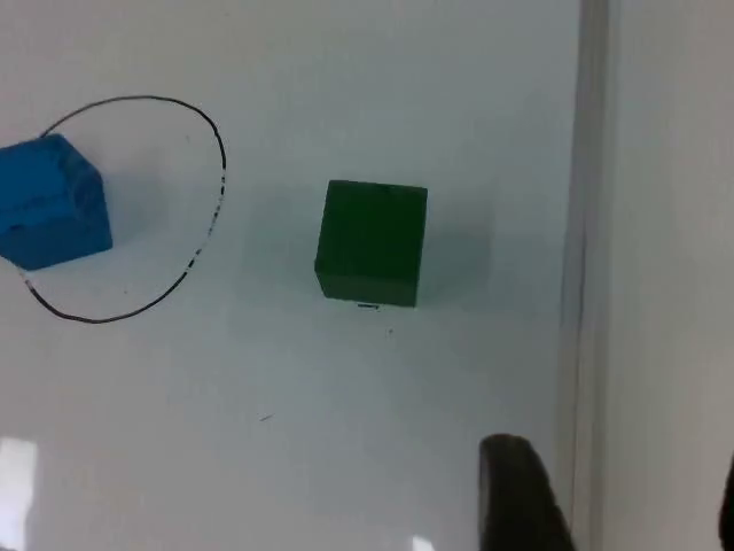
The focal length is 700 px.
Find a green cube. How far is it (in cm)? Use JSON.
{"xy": [372, 241], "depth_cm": 32.8}
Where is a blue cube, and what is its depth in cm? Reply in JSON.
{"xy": [52, 202], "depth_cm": 34.8}
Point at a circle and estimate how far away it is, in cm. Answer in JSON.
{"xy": [218, 191], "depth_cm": 40.0}
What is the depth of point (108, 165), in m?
0.410
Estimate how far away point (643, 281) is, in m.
0.368
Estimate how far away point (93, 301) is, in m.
0.385
